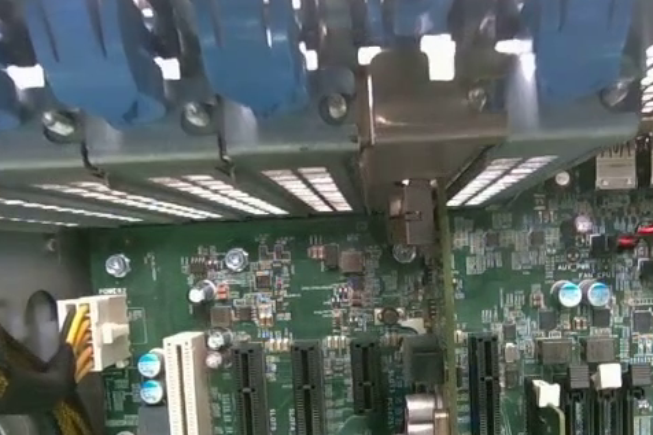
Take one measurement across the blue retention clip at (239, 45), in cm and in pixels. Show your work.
Actual size ≈ 1.2 cm
Opposite edges: (201, 53), (295, 34)
Size in the image = sqrt((295 - 201)^2 + (53 - 34)^2) = 96 px
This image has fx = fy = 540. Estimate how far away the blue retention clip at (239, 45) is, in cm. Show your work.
Distance = focal length * actual size / size in the image = 540 * 1.2 / 96 = 6.8 cm
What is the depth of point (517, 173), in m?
0.112
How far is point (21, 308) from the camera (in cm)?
16.2
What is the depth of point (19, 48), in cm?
7.3
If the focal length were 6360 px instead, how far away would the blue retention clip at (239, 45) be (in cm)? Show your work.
Distance = focal length * actual size / size in the image = 6360 * 1.2 / 96 = 79.5 cm
